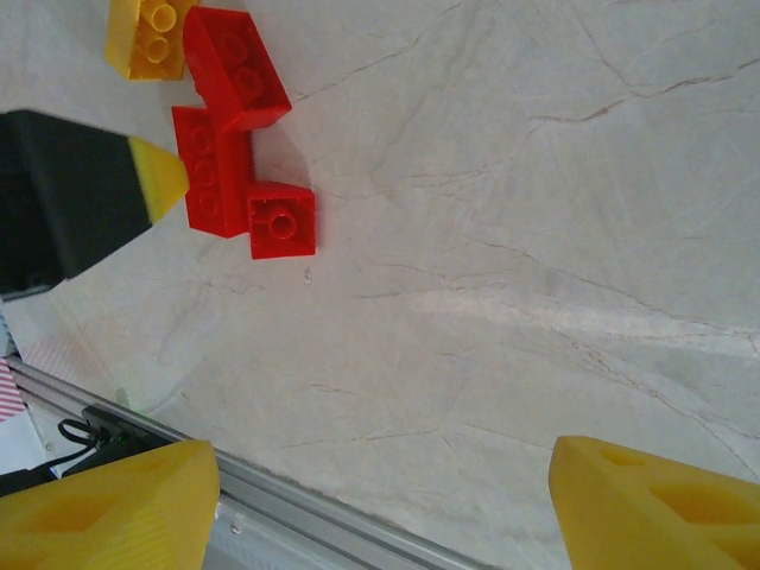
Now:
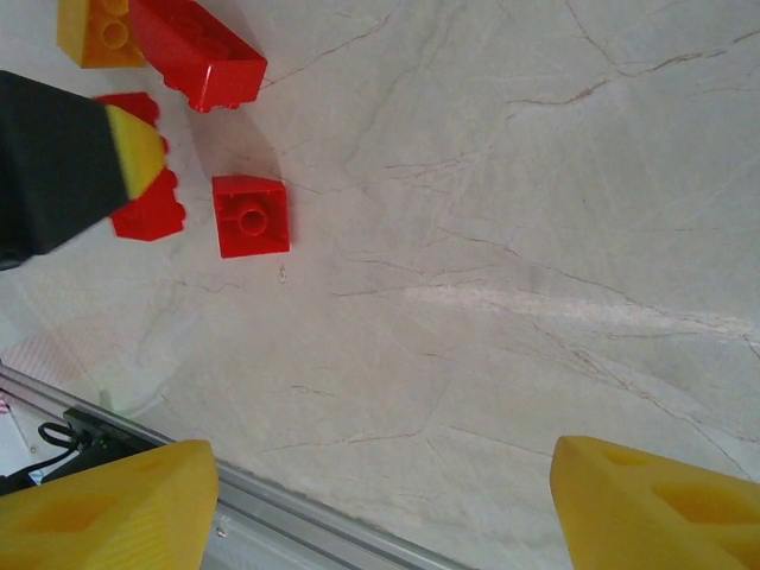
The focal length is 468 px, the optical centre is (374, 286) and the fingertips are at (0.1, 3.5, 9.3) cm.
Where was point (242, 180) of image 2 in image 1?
[274, 186]
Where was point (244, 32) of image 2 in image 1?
[279, 52]
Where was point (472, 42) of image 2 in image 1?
[496, 63]
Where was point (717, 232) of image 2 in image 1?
[724, 240]
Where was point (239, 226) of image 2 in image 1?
[269, 229]
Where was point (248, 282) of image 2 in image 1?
[274, 283]
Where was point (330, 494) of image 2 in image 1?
[346, 491]
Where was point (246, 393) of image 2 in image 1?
[266, 391]
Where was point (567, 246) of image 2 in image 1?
[582, 252]
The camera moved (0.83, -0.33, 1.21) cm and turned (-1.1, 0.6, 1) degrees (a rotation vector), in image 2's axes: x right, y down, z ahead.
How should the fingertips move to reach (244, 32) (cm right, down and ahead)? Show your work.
Match in image 1: (279, 52)
Lens distortion: small
With the camera's turn undone = (279, 52) rotated by (1.1, -0.6, -1) degrees = (269, 42)
Disparity in x = 269 − 244 = 25 px
Pixels from centre = 269 − 374 = -105 px
Depth = (focal length × move right − pixels from centre × move ahead) ÷ disparity = (468 × 0.83 − (-105) × 1.21) ÷ 25 = (388.44 − (-127.05)) ÷ 25 = 515.49 ÷ 25 = 20.6 cm
Right of the camera = (x − centre x) × depth ÷ focal length = (244 − 374) × 20.6 ÷ 468 = -5.7 cm
Down from the camera = (y − centre y) × depth ÷ focal length = (32 − 286) × 20.6 ÷ 468 = -11.2 cm
Offset = (right, down, depth) − fingertips = (-5.7, -11.2, 20.6) − (0.1, 3.5, 9.3) = (-5.8, -14.7, 11.3) cm
Between the fingers? no
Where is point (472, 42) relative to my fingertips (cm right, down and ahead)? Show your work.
Match in image 1: (496, 63)
Lens distortion: small
With the camera's turn undone = (496, 63) rotated by (1.1, -0.6, -1) degrees = (488, 50)
Disparity in x = 488 − 472 = 16 px
Pixels from centre = 488 − 374 = 114 px
Depth = (focal length × move right − pixels from centre × move ahead) ÷ disparity = (468 × 0.83 − 114 × 1.21) ÷ 16 = (388.44 − 137.94) ÷ 16 = 250.5 ÷ 16 = 15.7 cm
Right of the camera = (x − centre x) × depth ÷ focal length = (472 − 374) × 15.7 ÷ 468 = 3.3 cm
Down from the camera = (y − centre y) × depth ÷ focal length = (42 − 286) × 15.7 ÷ 468 = -8.2 cm
Offset = (right, down, depth) − fingertips = (3.3, -8.2, 15.7) − (0.1, 3.5, 9.3) = (3.2, -11.7, 6.4) cm
Between the fingers? no
